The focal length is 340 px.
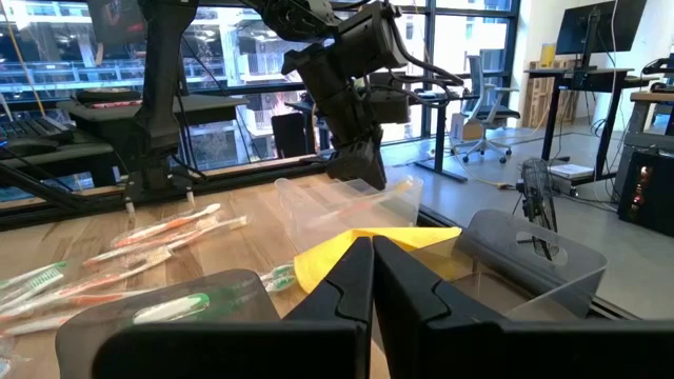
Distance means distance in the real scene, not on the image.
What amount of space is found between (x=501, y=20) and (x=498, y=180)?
290.9 centimetres

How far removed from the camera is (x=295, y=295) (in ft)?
1.27

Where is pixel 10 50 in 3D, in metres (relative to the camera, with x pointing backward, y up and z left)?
(-2.721, 1.130, 2.689)

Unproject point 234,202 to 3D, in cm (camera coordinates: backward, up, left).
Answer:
(-66.5, -2.4, 21.3)

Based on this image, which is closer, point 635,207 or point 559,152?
point 635,207

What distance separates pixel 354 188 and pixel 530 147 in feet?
14.47

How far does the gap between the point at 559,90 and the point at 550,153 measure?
1.00 metres

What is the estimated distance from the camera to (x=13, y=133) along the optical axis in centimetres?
91.4

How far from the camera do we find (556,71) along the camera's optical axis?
9.128 feet

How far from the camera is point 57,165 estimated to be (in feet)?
2.72

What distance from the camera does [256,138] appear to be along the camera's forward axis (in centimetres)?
353.7

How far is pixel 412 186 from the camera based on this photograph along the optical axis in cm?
50.2

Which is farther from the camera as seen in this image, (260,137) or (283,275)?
(260,137)

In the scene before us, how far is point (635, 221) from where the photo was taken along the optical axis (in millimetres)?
2427

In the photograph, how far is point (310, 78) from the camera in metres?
0.42

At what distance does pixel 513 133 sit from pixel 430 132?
4.436ft

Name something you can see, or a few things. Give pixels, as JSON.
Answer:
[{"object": "green toothbrush", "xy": [173, 308]}]

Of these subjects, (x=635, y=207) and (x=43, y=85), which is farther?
(x=43, y=85)
